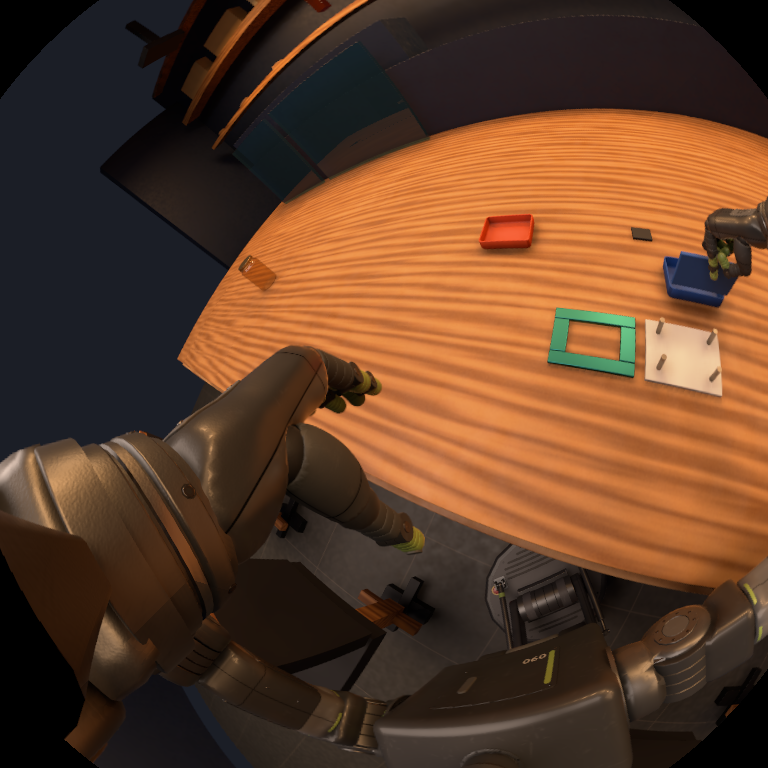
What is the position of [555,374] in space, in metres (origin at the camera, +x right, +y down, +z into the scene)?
(0.291, -0.016, 0.430)

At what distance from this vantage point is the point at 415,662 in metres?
1.063

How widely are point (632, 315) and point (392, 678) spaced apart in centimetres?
201.1

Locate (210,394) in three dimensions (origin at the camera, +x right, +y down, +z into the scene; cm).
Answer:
(-265.9, 16.1, 387.0)

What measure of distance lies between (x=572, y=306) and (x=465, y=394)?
0.274 metres

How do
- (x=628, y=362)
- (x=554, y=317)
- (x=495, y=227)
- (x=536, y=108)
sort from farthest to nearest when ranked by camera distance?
(x=536, y=108) → (x=495, y=227) → (x=554, y=317) → (x=628, y=362)

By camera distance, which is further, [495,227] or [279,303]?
[279,303]

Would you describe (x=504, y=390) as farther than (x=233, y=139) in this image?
No

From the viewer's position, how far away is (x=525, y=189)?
648mm

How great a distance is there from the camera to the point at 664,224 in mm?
366

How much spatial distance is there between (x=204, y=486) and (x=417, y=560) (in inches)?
64.45

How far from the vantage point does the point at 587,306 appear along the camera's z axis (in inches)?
17.14

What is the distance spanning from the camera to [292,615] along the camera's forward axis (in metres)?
0.554

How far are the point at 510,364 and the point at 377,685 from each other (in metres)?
1.972

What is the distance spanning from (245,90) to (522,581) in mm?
5398

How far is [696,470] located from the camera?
0.228 meters

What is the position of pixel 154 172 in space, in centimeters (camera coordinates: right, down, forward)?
(-335.6, -309.3, 242.5)

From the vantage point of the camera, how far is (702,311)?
282 millimetres

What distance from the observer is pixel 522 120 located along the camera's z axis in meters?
0.853

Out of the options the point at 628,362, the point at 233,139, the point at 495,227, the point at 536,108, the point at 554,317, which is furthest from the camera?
the point at 233,139

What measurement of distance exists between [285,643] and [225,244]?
4.844 meters

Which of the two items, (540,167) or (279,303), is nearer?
(540,167)

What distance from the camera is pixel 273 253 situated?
1568 millimetres
